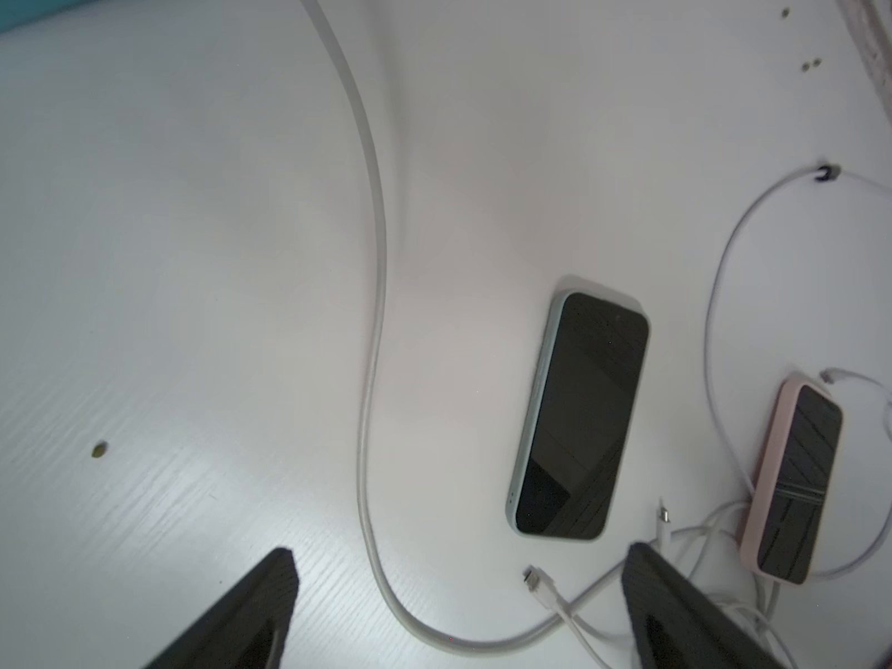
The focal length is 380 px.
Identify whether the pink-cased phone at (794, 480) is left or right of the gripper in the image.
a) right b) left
a) right
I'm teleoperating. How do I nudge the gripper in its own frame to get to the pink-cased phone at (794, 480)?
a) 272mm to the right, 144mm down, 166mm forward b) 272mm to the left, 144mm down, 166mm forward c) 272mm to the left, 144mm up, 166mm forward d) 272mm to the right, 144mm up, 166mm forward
a) 272mm to the right, 144mm down, 166mm forward
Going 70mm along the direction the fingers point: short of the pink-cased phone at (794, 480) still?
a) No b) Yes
b) Yes
